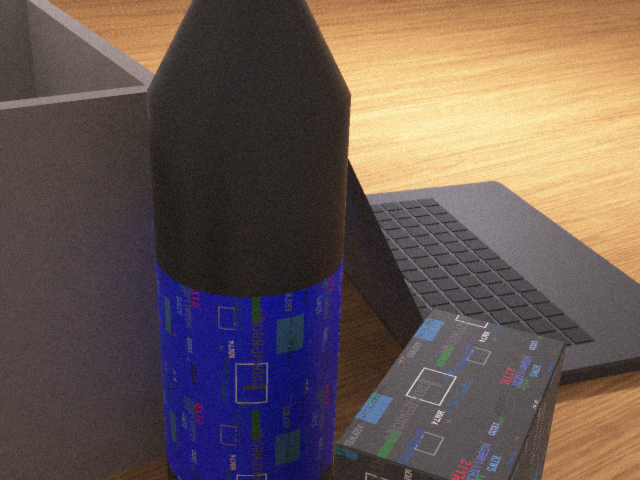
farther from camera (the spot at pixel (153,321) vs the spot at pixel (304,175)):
The spot at pixel (153,321).
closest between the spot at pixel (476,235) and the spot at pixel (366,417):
The spot at pixel (366,417).
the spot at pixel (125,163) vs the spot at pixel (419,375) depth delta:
8.5 centimetres.
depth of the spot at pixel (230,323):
37.8 centimetres.
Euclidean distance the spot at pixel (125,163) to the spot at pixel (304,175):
11.2 centimetres.
